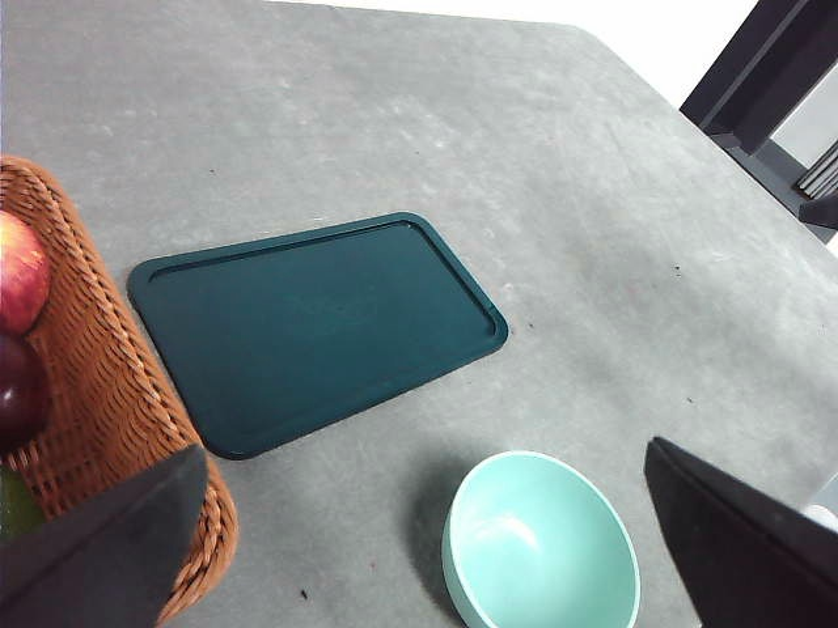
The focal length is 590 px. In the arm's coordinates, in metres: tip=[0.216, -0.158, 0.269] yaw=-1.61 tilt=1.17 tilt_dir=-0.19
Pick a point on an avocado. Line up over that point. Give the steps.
Avocado: at (15, 504)
Where the gripper would land: below the picture
Gap right in the picture: about -0.129 m
Gap up in the picture: about 0.061 m
Picture right, in the arm's axes = (cos(yaw), sin(yaw)) = (cos(-1.61), sin(-1.61)) = (-0.039, -0.999)
Picture up, in the arm's axes = (-sin(yaw), cos(yaw)) = (0.999, -0.039)
Move = gap right * picture right + gap up * picture up = -0.129 * (-0.039, -0.999) + 0.061 * (0.999, -0.039) = (0.066, 0.126) m
New position = tip + move = (0.216, -0.158) + (0.066, 0.126) = (0.282, -0.032) m
Distance to move = sqrt(0.066^2 + 0.126^2) = 0.142 m
Lined up already (within 0.02 m)? 0.142 >= 0.02, so no
